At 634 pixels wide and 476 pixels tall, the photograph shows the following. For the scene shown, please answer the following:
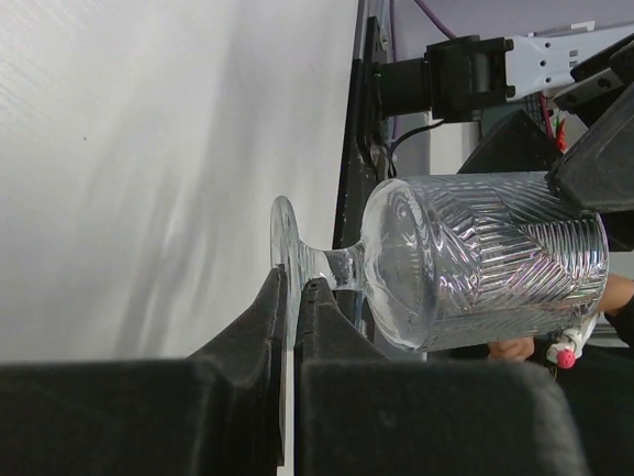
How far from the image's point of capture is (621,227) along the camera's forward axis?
0.23 m

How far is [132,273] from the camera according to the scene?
160 mm

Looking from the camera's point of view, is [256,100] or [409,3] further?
[409,3]

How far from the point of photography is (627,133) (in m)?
0.12

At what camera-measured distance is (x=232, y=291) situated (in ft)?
0.73

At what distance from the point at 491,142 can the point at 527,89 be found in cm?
27.2

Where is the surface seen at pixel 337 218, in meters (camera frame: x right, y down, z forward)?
(0.019, -0.018, 0.394)

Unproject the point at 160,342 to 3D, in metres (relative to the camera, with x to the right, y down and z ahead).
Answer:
(-0.062, 0.042, 0.173)

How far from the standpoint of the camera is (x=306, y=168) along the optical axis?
0.32 meters

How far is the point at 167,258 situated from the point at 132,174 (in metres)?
0.04

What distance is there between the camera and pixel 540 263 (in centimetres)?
15.2

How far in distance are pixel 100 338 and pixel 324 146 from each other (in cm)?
26.0

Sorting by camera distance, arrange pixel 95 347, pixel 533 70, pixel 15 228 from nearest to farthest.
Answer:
pixel 15 228
pixel 95 347
pixel 533 70

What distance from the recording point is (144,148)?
168 mm

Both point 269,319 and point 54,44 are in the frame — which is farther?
point 54,44

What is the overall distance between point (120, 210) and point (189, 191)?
0.136 ft

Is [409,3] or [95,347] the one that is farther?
[409,3]

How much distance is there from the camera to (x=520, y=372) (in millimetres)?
36

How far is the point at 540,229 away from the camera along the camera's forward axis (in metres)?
0.15

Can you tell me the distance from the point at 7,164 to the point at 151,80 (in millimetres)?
71

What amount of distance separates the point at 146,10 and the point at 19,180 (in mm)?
91

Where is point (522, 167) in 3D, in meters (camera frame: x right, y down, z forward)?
(0.109, -0.037, 0.224)

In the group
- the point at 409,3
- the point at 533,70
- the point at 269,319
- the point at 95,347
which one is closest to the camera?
the point at 269,319
